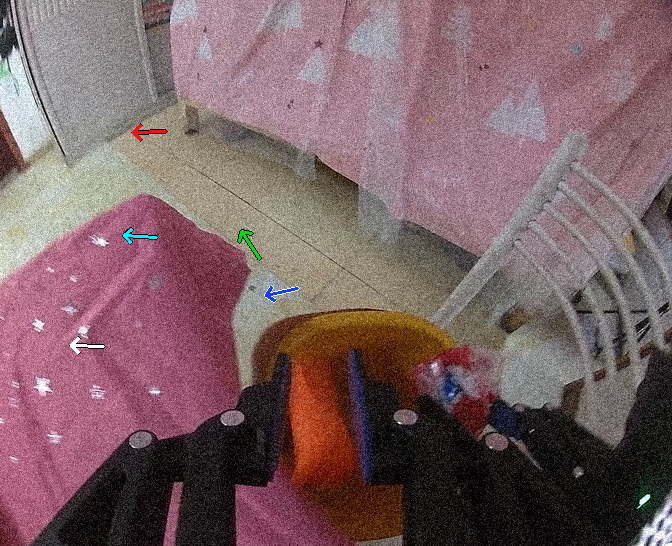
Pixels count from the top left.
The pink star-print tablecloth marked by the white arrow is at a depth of 14.2 cm.
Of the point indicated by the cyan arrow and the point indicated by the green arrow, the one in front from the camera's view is the point indicated by the cyan arrow.
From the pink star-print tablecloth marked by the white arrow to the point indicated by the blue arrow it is 89.1 cm.
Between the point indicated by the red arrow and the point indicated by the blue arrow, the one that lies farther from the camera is the point indicated by the red arrow.
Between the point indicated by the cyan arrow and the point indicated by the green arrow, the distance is 100.6 cm.
